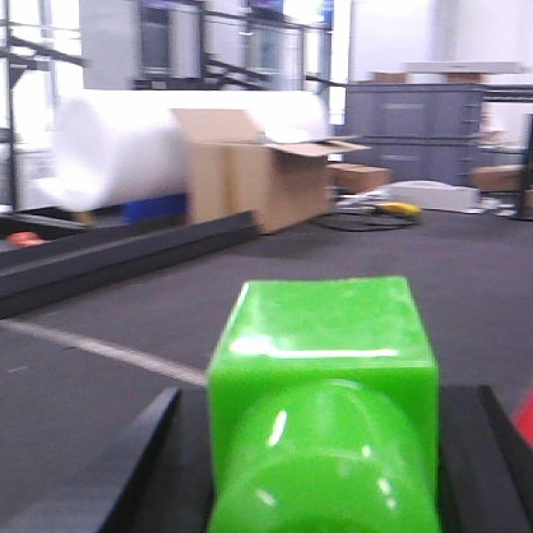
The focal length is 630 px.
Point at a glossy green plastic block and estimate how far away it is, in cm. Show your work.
Location: (324, 379)
Edge pixels: (212, 429), (436, 429)
Apparent span = 436 - 212 = 224 px
Real span ~ 3.5 cm
Depth = focal length * real span / apparent span = 630 * 3.5 / 224 = 9.8 cm
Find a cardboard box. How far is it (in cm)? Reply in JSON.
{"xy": [276, 197], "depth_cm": 184.4}
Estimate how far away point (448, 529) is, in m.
0.091
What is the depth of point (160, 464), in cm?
10.5
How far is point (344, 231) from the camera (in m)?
1.796
